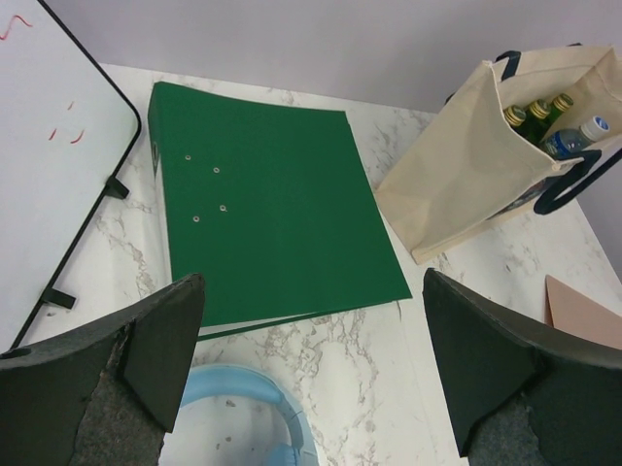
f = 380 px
Is the distance from the camera to the spot at pixel column 235, row 366 smaller than the distance from the camera to the spot at pixel column 557, row 55? True or false?
Answer:
true
How much farther than the spot at pixel column 137, row 286 is the spot at pixel column 239, row 60 from the camera?
Answer:
16.1 centimeters
In this picture, how far from the camera is the spot at pixel column 312, row 52?
Answer:
60.2 centimeters
